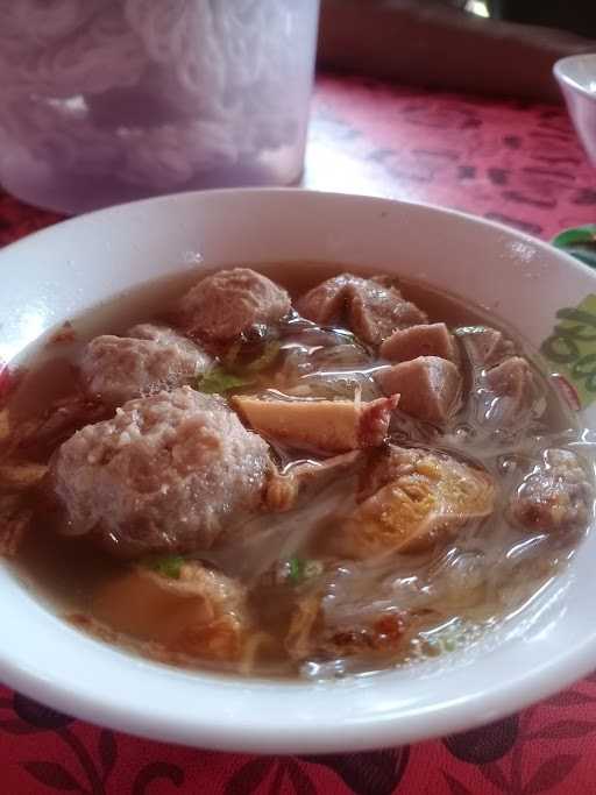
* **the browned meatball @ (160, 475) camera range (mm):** 266
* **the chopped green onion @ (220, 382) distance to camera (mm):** 321
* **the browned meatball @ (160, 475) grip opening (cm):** 4.8
